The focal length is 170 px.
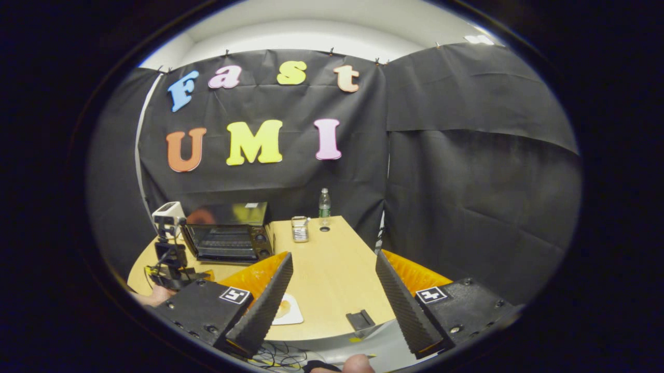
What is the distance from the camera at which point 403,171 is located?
1.00 m

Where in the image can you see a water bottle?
(324, 203)

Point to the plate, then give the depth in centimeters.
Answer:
[286,310], 32.6 centimeters

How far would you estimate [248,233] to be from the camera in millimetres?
510

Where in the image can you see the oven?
(226, 235)

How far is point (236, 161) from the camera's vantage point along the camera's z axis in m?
0.90

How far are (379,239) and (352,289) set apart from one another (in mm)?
988

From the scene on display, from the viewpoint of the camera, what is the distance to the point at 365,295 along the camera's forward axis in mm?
398

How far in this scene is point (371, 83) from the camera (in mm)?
996

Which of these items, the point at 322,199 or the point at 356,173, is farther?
the point at 356,173

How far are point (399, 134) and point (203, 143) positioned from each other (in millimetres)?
1287

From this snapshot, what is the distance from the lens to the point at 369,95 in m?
1.03

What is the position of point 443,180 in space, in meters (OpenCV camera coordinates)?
(0.571, -0.058, 0.705)

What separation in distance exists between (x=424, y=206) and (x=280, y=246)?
79.1 cm

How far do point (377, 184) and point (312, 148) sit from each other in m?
0.56

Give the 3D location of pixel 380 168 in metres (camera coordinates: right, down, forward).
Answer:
(0.359, -0.186, 1.160)

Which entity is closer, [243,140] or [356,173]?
[243,140]

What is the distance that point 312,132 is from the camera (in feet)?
3.29

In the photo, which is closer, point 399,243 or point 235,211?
point 235,211

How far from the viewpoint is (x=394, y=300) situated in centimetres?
8.3

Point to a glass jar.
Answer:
[299, 229]
